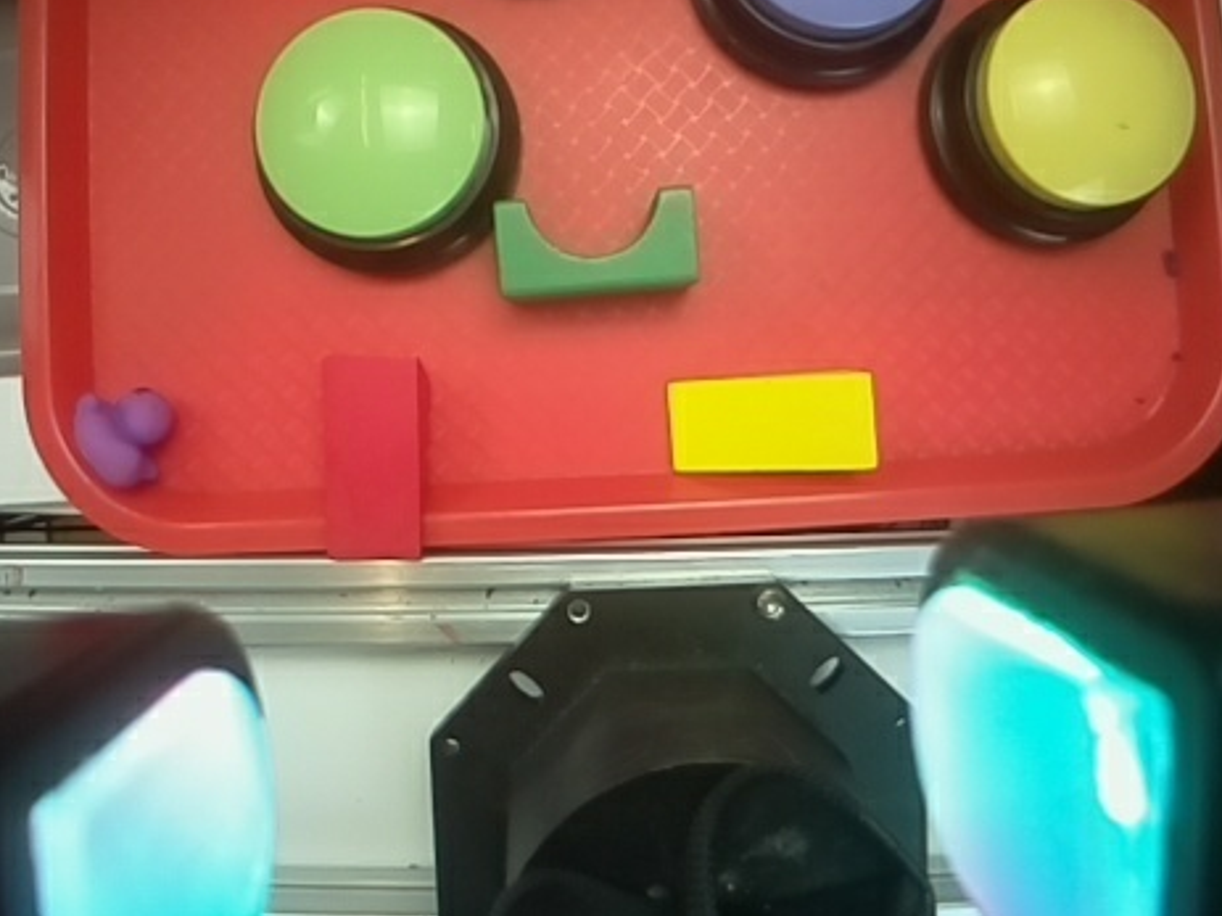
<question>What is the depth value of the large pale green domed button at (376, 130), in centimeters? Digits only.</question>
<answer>25.4</answer>
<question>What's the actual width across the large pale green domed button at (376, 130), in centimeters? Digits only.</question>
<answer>7.4</answer>
